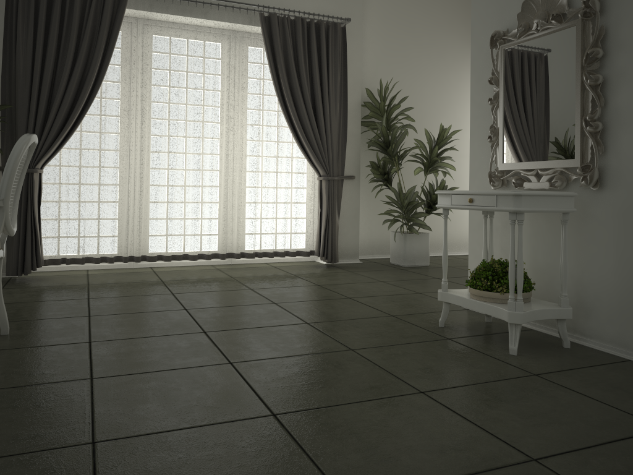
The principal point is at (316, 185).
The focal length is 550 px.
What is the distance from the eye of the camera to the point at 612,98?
109 inches

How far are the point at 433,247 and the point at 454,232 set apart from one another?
0.37 meters

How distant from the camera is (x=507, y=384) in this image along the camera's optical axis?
88.8 inches

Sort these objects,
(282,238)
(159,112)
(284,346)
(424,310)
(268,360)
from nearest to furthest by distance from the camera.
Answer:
(268,360)
(284,346)
(424,310)
(159,112)
(282,238)

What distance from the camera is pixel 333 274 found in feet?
17.0

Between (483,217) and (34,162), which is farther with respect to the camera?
(34,162)

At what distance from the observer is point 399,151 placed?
226 inches

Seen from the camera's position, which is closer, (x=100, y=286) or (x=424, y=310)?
(x=424, y=310)

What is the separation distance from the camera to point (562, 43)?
2.99 m

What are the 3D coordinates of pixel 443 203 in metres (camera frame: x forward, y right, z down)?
(3.19, 0.74, 0.10)

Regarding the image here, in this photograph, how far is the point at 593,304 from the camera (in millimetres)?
2851

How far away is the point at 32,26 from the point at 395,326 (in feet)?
12.8

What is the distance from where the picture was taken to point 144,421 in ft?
6.05

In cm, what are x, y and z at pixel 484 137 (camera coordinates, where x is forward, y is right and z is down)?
(365, 112, -32)

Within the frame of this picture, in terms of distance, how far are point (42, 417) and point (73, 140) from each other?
3.53 meters

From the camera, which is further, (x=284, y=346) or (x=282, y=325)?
(x=282, y=325)

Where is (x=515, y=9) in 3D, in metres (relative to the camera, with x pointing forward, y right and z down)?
(3.41, 1.24, -1.10)

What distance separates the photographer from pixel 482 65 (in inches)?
145

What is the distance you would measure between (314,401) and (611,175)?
187cm

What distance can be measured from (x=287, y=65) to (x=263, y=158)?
38.7 inches

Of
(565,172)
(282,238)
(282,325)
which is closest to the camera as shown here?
(565,172)

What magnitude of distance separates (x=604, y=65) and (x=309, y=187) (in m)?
3.44

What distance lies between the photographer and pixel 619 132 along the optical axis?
2727mm
